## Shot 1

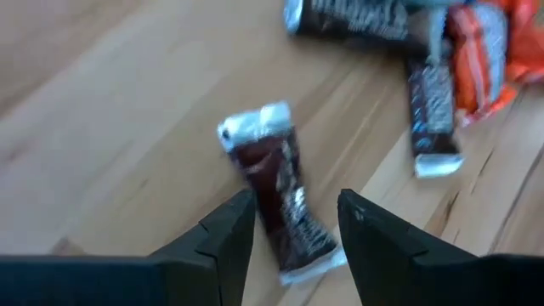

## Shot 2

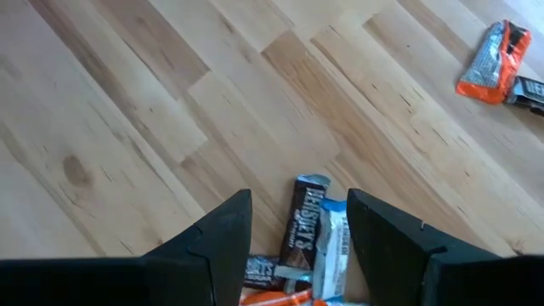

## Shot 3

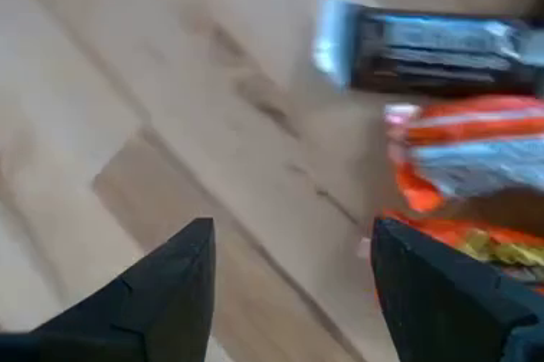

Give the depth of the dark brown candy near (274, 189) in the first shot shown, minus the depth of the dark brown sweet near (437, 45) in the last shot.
-2.6 cm
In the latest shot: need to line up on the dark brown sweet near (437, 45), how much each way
4.4 cm right / 3.8 cm up
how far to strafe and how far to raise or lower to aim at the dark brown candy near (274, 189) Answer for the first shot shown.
1.0 cm left / 0.3 cm up
